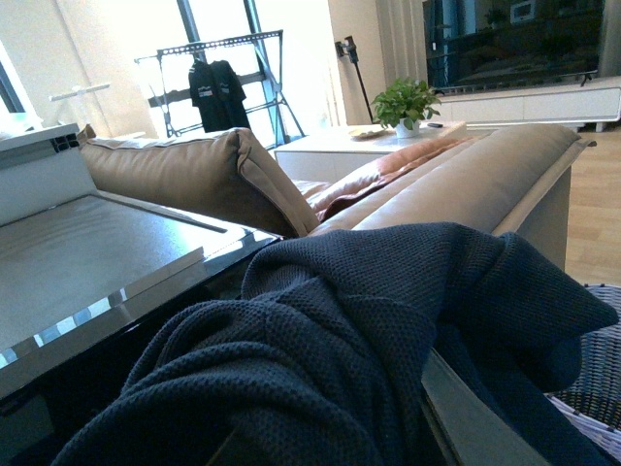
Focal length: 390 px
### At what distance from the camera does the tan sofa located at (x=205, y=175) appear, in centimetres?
69.8

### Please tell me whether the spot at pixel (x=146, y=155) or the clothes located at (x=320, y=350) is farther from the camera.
spot at pixel (x=146, y=155)

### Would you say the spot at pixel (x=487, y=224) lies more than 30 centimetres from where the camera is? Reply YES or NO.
YES

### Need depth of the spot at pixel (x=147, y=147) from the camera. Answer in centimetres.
90.1

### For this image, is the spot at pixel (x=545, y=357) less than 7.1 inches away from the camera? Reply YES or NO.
YES

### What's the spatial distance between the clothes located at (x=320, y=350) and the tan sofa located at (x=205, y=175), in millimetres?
676

